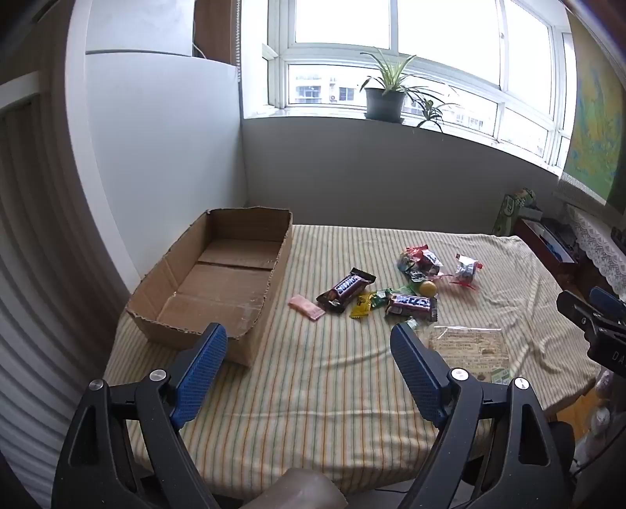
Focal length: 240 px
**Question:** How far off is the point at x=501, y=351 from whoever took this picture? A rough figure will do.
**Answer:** 20 cm, roughly.

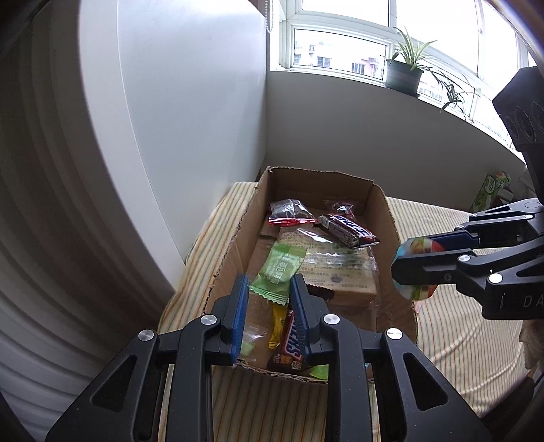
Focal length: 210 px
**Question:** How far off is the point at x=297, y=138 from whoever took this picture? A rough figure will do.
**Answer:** 70 cm, roughly.

